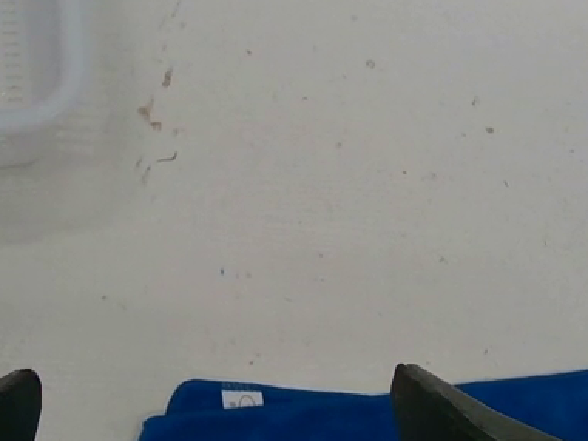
Say the depth of point (60, 407).

Somewhere near 33.8 cm.

How much distance separates the camera from point (307, 207)?

I'd estimate 43.0 cm.

Report the depth value at point (562, 88).

About 53.0 cm from the camera.

